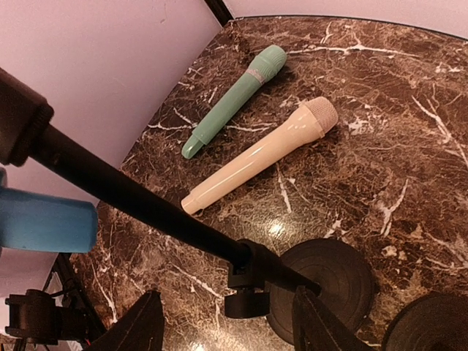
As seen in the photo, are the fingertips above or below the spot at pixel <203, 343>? above
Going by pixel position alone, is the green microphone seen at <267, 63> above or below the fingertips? above
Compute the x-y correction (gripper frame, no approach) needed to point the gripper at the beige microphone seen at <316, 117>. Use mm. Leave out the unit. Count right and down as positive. 101, -31
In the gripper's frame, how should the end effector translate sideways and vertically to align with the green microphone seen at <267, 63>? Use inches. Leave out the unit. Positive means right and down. 2.4, -3.5
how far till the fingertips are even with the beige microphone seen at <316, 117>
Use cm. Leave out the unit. 21.2
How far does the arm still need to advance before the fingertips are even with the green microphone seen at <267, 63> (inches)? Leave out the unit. 13.3
